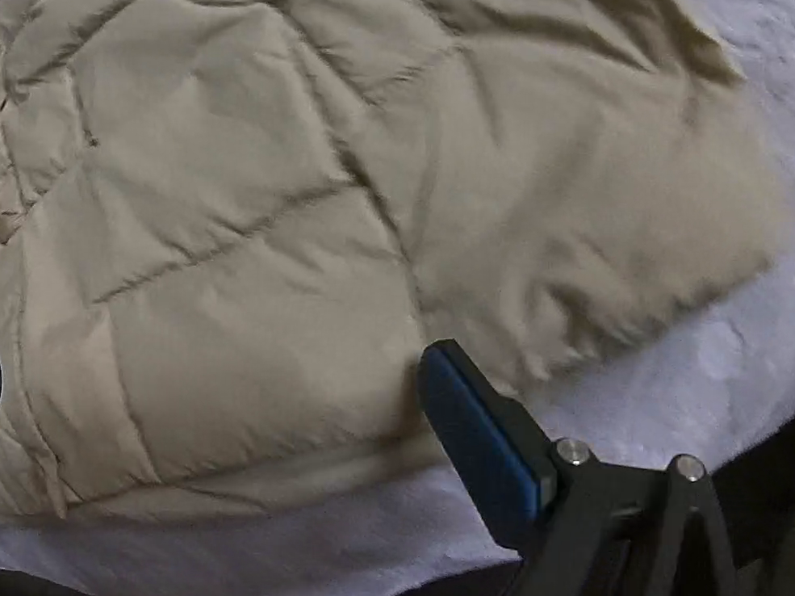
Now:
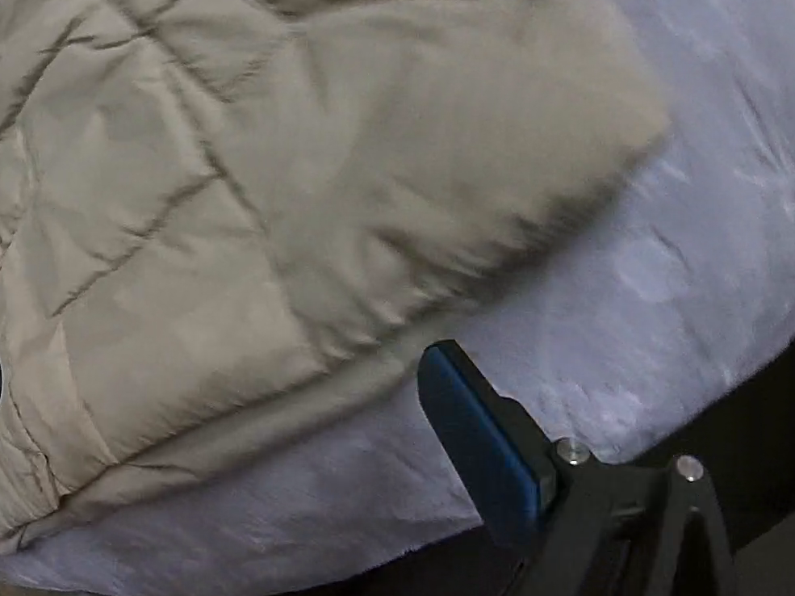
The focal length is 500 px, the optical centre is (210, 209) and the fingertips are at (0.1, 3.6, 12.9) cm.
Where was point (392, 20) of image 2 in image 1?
[574, 70]
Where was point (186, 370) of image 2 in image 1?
[291, 398]
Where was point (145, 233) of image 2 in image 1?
[246, 230]
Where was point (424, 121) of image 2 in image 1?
[611, 185]
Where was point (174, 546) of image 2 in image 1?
[185, 563]
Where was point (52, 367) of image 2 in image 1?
[89, 363]
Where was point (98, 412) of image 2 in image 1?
[152, 427]
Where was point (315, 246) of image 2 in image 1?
[475, 287]
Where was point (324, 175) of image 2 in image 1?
[490, 213]
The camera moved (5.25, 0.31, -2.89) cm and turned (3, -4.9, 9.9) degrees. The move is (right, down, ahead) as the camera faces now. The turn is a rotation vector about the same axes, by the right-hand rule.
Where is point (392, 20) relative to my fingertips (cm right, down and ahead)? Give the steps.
Same point in image 1: (574, 70)
Lens distortion: too large to triangulate
Estimated depth ≈ 13.9 cm
Right of the camera ≈ 5.6 cm
Down from the camera ≈ -5.8 cm
Offset = (right, down, depth) − fingertips = (5.6, -5.8, 13.9) − (0.1, 3.6, 12.9) = (5.5, -9.4, 1.0) cm
Between the fingers? no
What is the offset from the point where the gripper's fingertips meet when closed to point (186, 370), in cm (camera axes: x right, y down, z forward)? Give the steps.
Same point in image 1: (291, 398)
Lens distortion: small
Corrected for the turn = (291, 398) rotated by (-3, 4.9, -9.9) degrees = (373, 411)
Parallax in x = 373 − 186 = 187 px
Pixels from centre = 373 − 210 = 163 px
Depth = (focal length × move right − pixels from centre × move ahead) / parallax = (500 × 5.25 − 163 × (-2.89)) / 187 = (2625 − (-471.07)) / 187 = 3096.07 / 187 = 16.6 cm
Right of the camera ≈ -0.8 cm
Down from the camera ≈ 5.5 cm
Offset = (right, down, depth) − fingertips = (-0.8, 5.5, 16.6) − (0.1, 3.6, 12.9) = (-0.9, 1.9, 3.7) cm
Between the fingers? no
